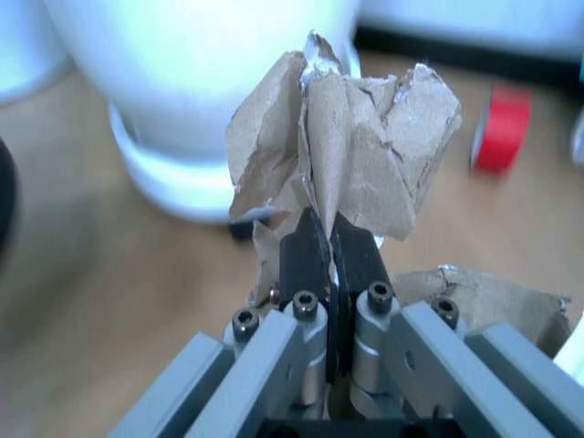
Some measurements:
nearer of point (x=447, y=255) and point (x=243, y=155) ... Point (x=243, y=155)
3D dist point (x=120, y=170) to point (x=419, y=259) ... 55 centimeters
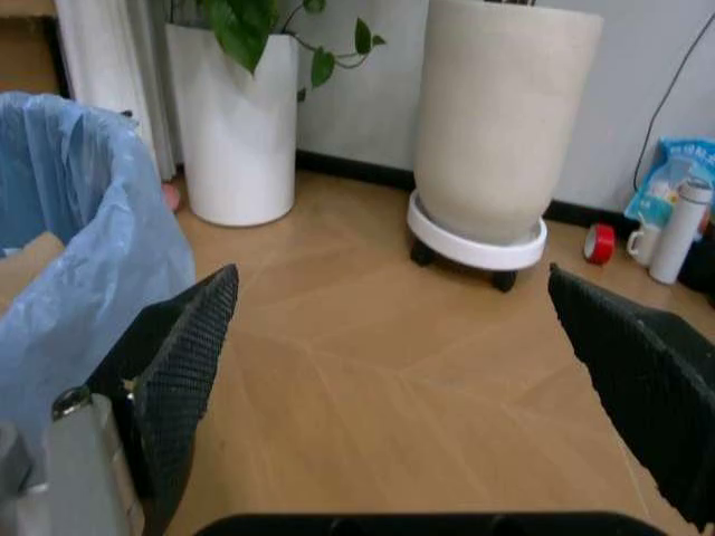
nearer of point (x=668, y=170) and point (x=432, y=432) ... Point (x=432, y=432)
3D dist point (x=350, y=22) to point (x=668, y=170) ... 113 centimeters
